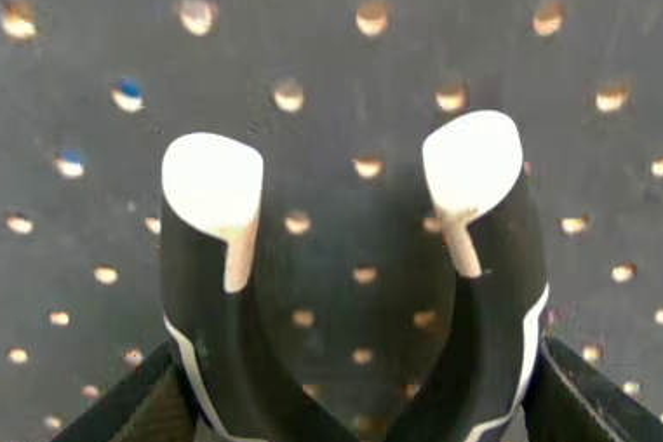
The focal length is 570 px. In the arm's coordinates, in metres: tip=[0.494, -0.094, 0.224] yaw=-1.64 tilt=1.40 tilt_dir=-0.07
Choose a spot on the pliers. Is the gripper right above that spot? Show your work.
Pliers: at (220, 326)
Going straight down, the gripper lands at: (346, 426)
Gap right in the picture: about -0.019 m
Gap up in the picture: about -0.006 m (measured in the arm's xy plane; from this camera angle, the point appears above the landing spot)
Picture right, in the arm's axes = (cos(yaw), sin(yaw)) = (cos(-1.64), sin(-1.64)) = (-0.069, -0.998)
Picture up, in the arm's axes = (-sin(yaw), cos(yaw)) = (0.998, -0.069)
Move = gap right * picture right + gap up * picture up = -0.019 * (-0.069, -0.998) + (-0.006) * (0.998, -0.069) = (-0.005, 0.019) m
Goal = tip + move = (0.494, -0.094) + (-0.005, 0.019) = (0.489, -0.075) m
Distance to move = sqrt((-0.005)^2 + 0.019^2) = 0.01965 m
Lined up (within 0.02 m)? 0.01965 < 0.02, so yes
